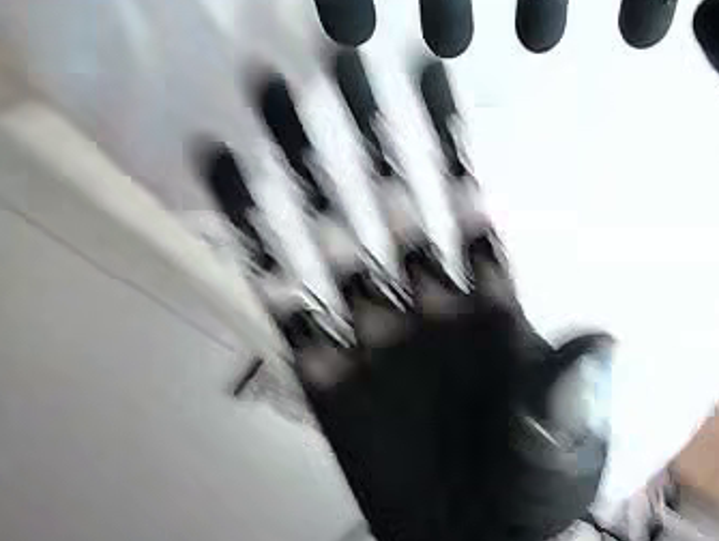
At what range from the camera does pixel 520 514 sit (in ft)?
0.781

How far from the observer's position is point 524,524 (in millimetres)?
240

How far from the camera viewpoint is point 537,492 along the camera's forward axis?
0.234m

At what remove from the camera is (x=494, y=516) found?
0.797 feet

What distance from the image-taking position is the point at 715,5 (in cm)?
9.4
